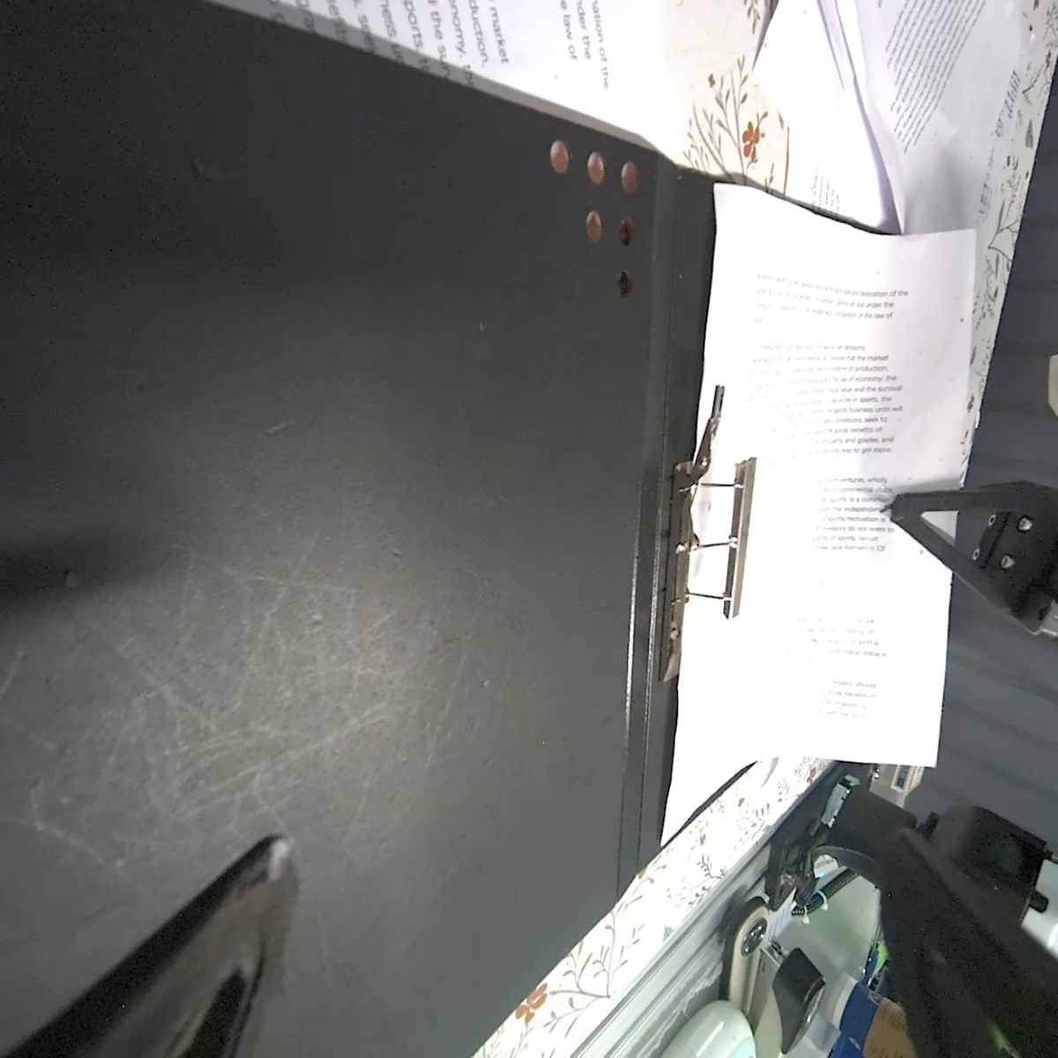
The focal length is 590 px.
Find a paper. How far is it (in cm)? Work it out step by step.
Location: (841, 310)
Edges: (804, 754), (847, 225)
Apparent size = √((847 - 804)² + (754 - 225)²) = 531 px
Actual size ≈ 28.9 cm
Distance = focal length × actual size / apparent size = 590 × 28.9 / 531 = 32.1 cm
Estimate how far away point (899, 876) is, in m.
0.089
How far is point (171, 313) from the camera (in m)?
0.116
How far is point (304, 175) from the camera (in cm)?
12.7
